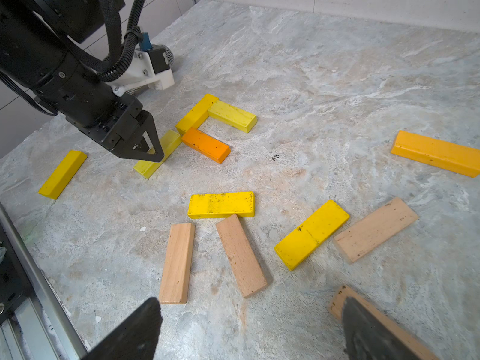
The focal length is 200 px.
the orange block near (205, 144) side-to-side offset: left by 7 cm
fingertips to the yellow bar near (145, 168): 30 cm
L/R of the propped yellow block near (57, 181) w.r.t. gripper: left
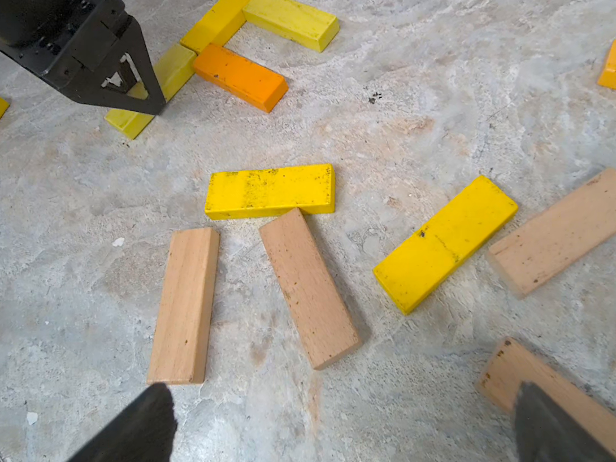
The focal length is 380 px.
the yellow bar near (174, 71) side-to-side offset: left by 15 cm
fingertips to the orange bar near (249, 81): 26 cm
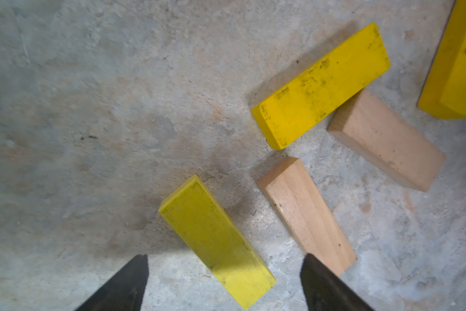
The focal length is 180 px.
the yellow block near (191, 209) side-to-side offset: left by 2 cm
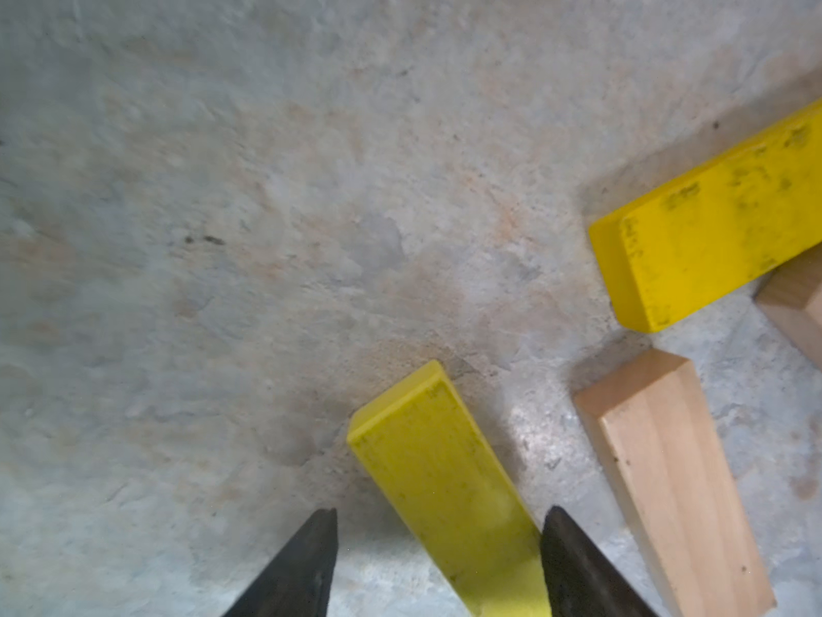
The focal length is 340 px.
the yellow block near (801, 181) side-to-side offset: right by 9 cm
